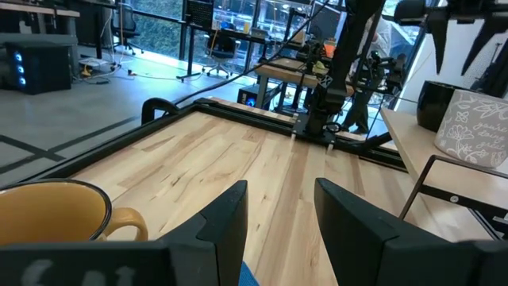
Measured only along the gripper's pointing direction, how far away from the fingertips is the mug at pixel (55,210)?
Around 12 centimeters.
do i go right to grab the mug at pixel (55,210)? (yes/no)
No.
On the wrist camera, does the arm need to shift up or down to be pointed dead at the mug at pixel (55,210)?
Down.
